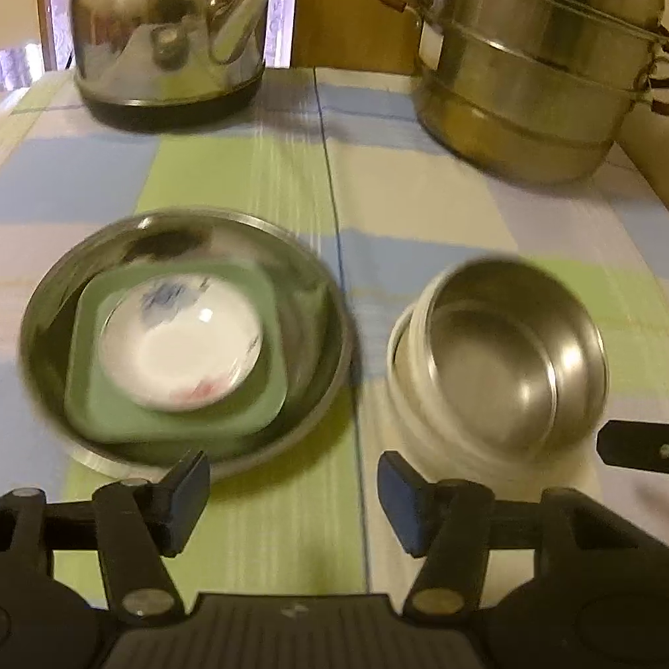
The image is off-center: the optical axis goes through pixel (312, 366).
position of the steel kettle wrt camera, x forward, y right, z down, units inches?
15.0, -4.7, -12.3
